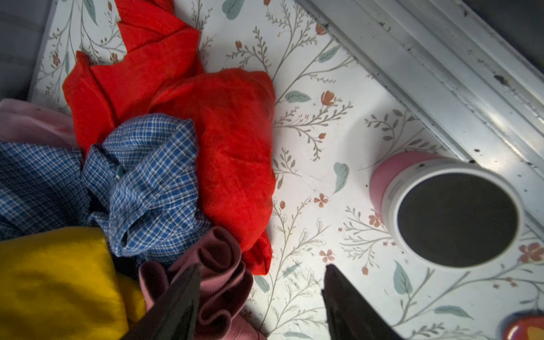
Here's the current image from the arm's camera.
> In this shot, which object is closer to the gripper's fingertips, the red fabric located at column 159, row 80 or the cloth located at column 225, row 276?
cloth
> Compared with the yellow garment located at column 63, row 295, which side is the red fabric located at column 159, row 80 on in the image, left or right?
right
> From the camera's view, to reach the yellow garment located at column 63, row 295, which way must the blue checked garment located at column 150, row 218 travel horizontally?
left
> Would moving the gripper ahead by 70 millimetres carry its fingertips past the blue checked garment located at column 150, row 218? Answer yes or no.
Yes
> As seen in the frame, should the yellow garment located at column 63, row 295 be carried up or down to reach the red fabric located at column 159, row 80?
up
